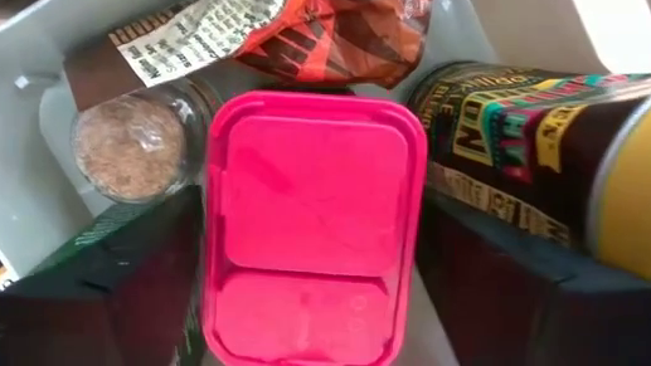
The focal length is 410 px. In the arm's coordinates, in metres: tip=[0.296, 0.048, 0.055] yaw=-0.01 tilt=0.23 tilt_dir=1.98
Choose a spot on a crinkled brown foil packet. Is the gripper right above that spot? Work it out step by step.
Crinkled brown foil packet: at (319, 18)
Spot straight below the gripper: (311, 204)
Offset right in the picture ≈ 0.001 m
Offset up in the picture ≈ 0.052 m
Picture right, in the arm's axes = (cos(yaw), sin(yaw)) = (cos(-0.01), sin(-0.01)) = (1.000, -0.010)
Picture up, in the arm's axes = (-sin(yaw), cos(yaw)) = (0.010, 1.000)
Move = offset right · picture right + offset up · picture up = 0.001 · (1.000, -0.010) + 0.052 · (0.010, 1.000) = (0.002, 0.052) m
Goal = tip + move = (0.296, 0.048) + (0.002, 0.052) = (0.298, 0.100) m
Distance to move = √(0.002² + 0.052²) = 0.052 m
Lined up (within 0.02 m)? 0.052 ≥ 0.02, so no
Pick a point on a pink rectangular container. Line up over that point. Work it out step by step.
Pink rectangular container: at (319, 156)
Spot straight below the gripper: (311, 204)
Offset right in the picture ≈ 0.002 m
Offset up in the picture ≈ 0.019 m
Picture right, in the arm's axes = (cos(yaw), sin(yaw)) = (cos(-0.01), sin(-0.01)) = (1.000, -0.010)
Picture up, in the arm's axes = (-sin(yaw), cos(yaw)) = (0.010, 1.000)
Move = offset right · picture right + offset up · picture up = 0.002 · (1.000, -0.010) + 0.019 · (0.010, 1.000) = (0.002, 0.019) m
Goal = tip + move = (0.296, 0.048) + (0.002, 0.019) = (0.298, 0.067) m
Distance to move = √(0.002² + 0.019²) = 0.019 m
Lined up before moving (within 0.02 m)? 0.019 < 0.02, so yes
